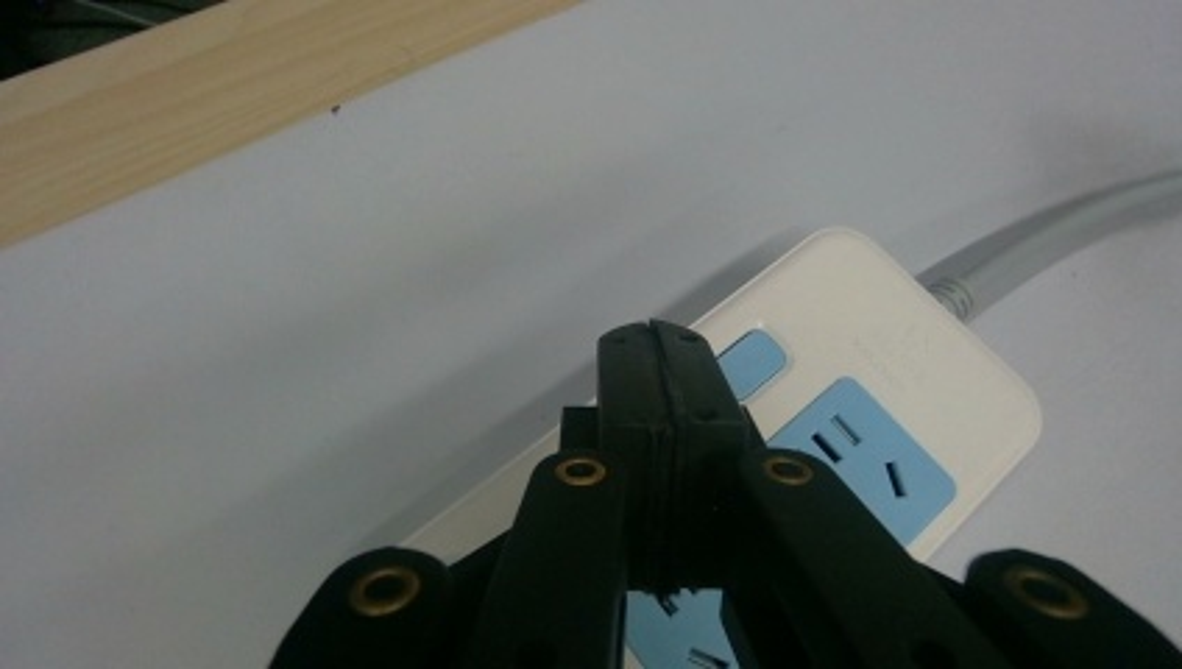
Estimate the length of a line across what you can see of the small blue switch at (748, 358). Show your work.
Actual span ≈ 1.1 cm
Opposite edges: (737, 344), (766, 381)
Span in the image = sqrt((766 - 737)^2 + (381 - 344)^2) = 47 px
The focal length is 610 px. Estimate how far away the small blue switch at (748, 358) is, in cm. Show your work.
Distance from the camera = focal length * actual span / span in the image = 610 * 1.1 / 47 = 14.3 cm
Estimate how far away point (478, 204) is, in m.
0.19
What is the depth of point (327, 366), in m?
0.17
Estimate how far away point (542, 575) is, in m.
0.06
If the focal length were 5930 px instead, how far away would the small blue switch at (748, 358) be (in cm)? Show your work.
Distance from the camera = focal length * actual span / span in the image = 5930 * 1.1 / 47 = 138.8 cm
